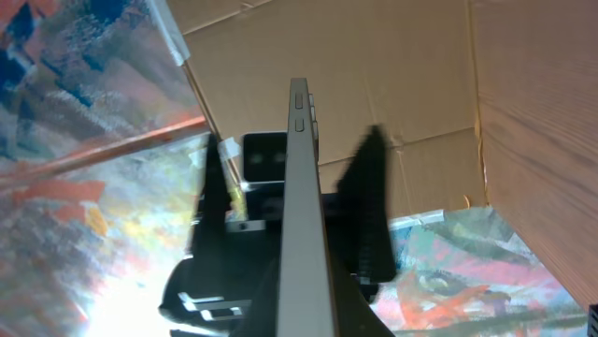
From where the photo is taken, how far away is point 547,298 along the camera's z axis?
2.813 feet

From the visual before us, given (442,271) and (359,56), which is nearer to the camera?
(359,56)

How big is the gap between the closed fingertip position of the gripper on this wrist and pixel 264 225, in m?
0.102

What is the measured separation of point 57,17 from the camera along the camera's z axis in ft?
2.229

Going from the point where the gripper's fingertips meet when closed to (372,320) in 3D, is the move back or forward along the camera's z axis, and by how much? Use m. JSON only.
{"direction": "back", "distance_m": 0.035}

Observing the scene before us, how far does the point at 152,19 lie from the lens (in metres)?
0.653

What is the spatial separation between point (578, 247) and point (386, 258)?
46.3cm

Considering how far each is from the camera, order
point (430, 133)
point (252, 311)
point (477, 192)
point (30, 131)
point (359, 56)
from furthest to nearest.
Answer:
point (30, 131), point (477, 192), point (430, 133), point (359, 56), point (252, 311)

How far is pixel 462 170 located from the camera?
0.724m

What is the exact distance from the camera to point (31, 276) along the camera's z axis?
105.9 cm

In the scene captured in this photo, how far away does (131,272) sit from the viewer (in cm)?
99.7

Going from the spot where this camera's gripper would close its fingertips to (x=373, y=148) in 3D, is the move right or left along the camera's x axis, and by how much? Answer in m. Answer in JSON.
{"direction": "right", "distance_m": 0.033}

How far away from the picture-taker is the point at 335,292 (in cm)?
7.1

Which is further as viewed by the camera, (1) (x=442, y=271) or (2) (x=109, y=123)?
(1) (x=442, y=271)

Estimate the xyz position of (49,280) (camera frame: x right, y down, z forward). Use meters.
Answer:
(-0.872, 0.399, 1.059)

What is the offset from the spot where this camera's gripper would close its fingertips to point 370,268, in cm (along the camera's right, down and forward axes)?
(3.5, 1.2, 4.7)

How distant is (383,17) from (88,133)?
0.779 metres

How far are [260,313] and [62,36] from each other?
2.928 ft

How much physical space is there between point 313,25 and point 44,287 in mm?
1270

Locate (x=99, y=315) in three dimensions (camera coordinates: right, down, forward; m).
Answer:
(-0.725, 0.545, 1.107)

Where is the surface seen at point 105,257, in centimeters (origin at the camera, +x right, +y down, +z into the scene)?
(-62.5, 29.6, 98.3)

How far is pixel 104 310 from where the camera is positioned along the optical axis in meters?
1.094

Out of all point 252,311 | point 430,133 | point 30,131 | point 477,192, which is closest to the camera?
point 252,311

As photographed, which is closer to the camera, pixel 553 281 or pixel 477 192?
pixel 477 192

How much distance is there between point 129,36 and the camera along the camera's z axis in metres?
0.675

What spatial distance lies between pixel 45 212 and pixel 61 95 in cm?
40.4

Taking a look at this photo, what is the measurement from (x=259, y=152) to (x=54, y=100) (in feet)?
2.679
